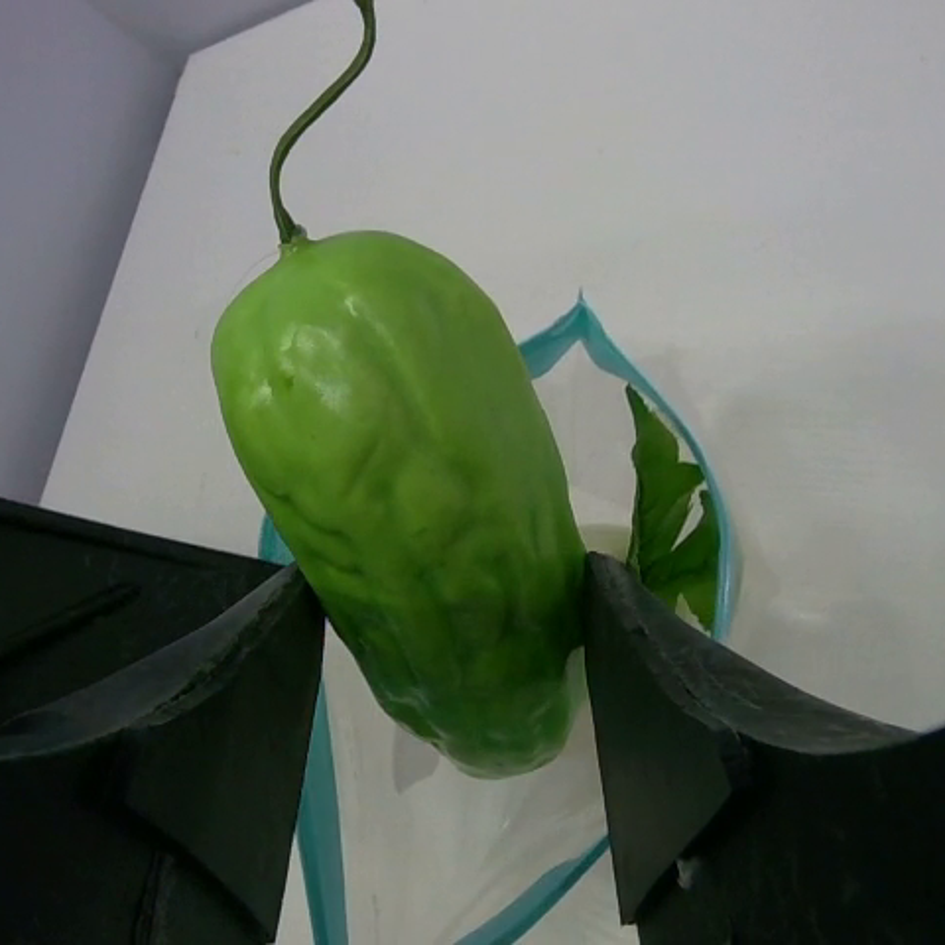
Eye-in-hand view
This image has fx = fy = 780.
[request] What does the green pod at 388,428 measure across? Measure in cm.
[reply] 4.6 cm
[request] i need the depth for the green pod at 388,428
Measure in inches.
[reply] 4.1 in
